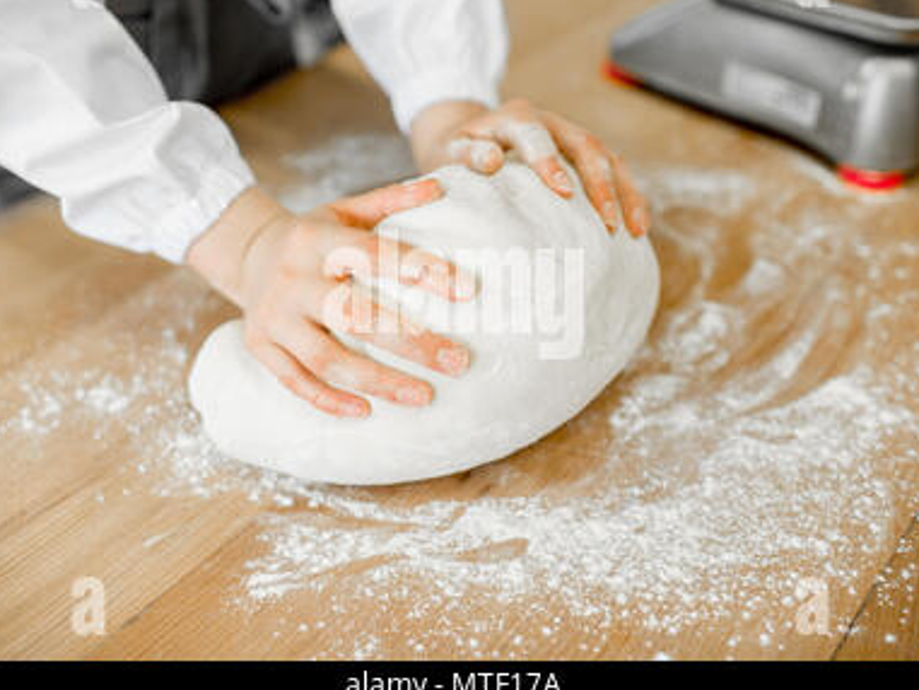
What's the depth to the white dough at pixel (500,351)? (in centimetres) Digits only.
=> 78.0
